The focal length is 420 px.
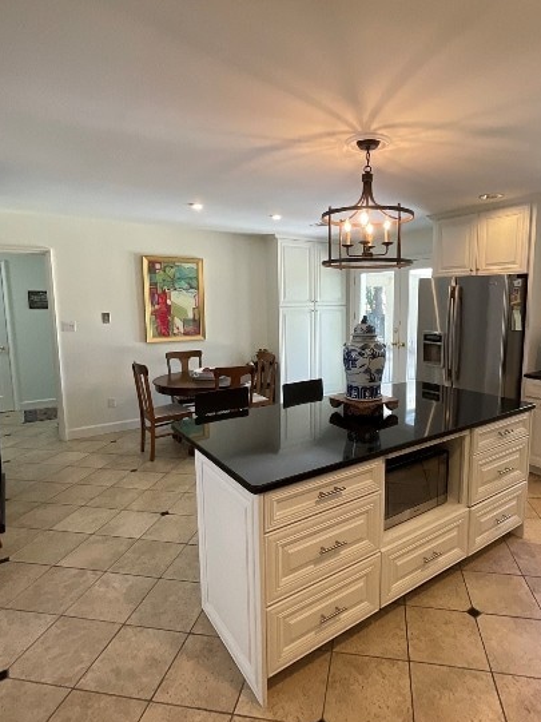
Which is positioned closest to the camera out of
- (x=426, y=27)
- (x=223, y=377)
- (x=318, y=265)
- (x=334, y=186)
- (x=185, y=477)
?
(x=426, y=27)

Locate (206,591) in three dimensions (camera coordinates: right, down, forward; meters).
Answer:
(-0.30, 1.12, 2.12)

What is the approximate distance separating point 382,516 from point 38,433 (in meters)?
4.64

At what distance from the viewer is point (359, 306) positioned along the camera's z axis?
6136mm

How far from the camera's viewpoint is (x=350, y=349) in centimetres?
229

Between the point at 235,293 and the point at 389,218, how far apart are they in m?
3.86

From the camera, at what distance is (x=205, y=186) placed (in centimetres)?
326

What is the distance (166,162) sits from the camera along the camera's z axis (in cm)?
274

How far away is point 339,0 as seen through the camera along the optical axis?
1.21 meters

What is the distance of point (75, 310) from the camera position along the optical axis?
4889 millimetres

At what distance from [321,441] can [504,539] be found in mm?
1696

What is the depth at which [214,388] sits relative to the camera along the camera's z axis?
14.2 feet

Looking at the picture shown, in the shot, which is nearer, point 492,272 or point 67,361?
point 492,272

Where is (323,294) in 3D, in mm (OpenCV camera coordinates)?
(807, -971, 6034)

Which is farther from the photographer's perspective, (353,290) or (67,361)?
(353,290)

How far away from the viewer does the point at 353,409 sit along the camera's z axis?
2.31 m

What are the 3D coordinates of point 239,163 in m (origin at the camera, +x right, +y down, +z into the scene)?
(-0.18, -1.27, 2.70)

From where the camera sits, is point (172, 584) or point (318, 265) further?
point (318, 265)

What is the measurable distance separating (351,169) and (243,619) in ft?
8.59

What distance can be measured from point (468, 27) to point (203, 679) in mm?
2627

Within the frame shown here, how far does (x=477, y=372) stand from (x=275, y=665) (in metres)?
2.89

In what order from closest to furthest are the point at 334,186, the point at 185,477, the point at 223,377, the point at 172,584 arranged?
the point at 172,584
the point at 334,186
the point at 185,477
the point at 223,377

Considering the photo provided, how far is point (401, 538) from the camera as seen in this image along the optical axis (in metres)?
1.96
